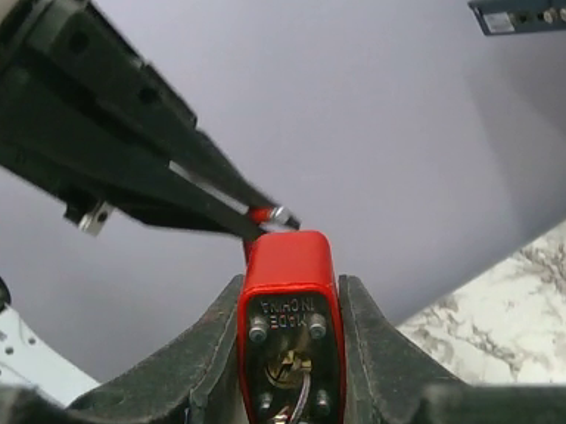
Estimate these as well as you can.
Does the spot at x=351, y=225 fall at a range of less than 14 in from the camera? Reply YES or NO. NO
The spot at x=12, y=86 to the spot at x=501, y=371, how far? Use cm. 51.9 cm
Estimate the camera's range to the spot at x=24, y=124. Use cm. 20.4 cm
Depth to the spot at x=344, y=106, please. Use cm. 70.1 cm
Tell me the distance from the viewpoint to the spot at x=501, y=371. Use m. 0.564 m
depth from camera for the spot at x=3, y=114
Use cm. 20.0 cm
